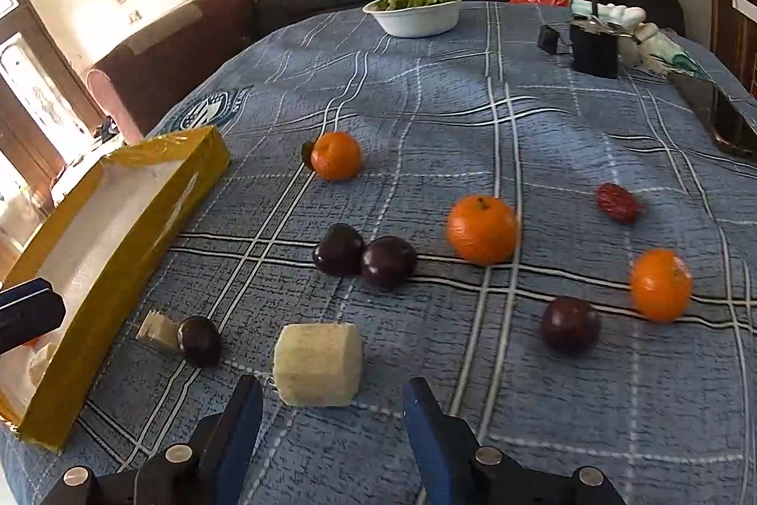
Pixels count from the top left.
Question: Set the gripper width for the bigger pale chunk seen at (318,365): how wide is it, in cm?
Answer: Around 3.8 cm across.

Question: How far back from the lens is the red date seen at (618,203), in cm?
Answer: Its depth is about 15.4 cm.

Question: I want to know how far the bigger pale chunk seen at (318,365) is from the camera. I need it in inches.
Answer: It's 5.7 in away.

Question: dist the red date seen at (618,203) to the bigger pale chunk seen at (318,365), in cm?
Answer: 18.8 cm or so.

